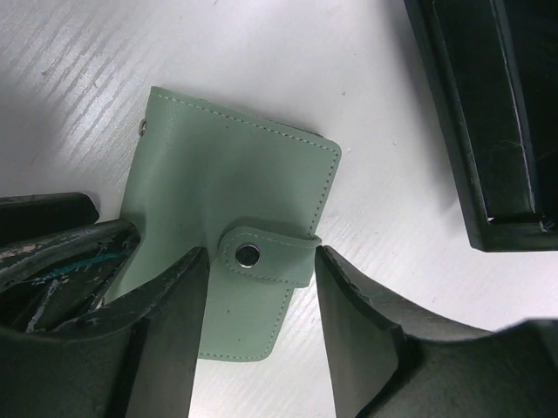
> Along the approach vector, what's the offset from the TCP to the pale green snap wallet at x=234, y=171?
2.1 centimeters
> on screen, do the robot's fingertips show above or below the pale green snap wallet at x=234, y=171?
below
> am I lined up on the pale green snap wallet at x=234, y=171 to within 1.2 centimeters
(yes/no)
no
